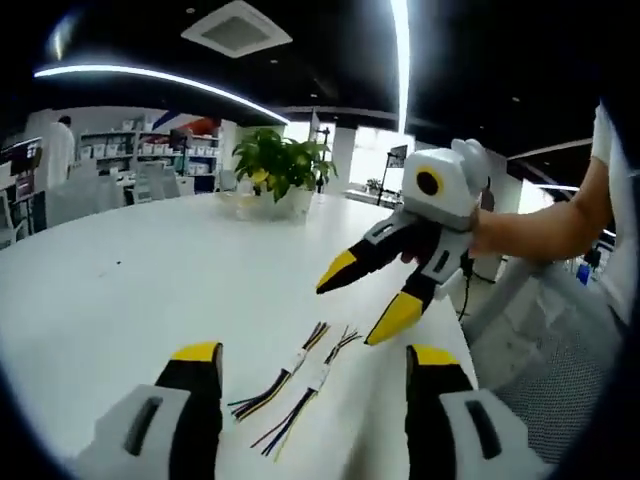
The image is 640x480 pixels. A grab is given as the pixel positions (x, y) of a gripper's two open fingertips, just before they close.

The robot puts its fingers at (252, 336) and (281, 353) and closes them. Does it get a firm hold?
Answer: No

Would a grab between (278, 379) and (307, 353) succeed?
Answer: No

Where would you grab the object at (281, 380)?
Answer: [[286, 351], [313, 364]]

